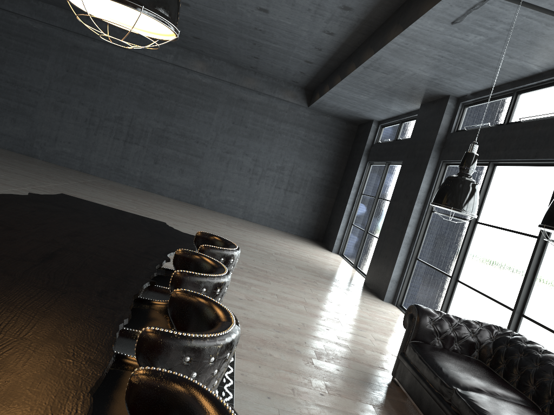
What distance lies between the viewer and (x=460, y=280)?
6.75m

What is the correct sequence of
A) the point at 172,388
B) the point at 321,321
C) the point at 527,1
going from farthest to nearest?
the point at 321,321 → the point at 527,1 → the point at 172,388

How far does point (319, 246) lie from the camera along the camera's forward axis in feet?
45.5

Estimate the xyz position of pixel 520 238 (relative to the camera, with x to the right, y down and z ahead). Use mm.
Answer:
(2895, 428, 5712)

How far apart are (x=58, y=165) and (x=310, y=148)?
7445mm

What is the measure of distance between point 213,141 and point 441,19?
9.75 meters

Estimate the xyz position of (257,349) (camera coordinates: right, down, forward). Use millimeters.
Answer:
(-178, 1363, 4437)

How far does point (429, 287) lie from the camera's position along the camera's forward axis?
7614 millimetres

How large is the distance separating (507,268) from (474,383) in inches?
95.6

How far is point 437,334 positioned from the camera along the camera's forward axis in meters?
4.59

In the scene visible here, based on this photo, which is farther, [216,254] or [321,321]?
[321,321]

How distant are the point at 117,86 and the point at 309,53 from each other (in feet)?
21.3

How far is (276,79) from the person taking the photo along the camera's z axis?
14.2 m

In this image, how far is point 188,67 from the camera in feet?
45.9

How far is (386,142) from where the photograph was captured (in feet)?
39.1

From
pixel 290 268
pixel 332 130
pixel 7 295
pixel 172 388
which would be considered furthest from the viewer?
pixel 332 130

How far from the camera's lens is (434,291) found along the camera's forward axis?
292 inches

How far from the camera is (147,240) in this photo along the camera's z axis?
10.6 feet

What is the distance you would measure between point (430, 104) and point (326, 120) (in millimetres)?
5655

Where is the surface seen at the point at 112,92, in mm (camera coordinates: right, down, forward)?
(-4811, -3226, 14056)

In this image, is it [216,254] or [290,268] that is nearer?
[216,254]

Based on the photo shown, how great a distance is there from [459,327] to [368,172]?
8707 mm

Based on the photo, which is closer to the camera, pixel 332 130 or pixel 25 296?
pixel 25 296
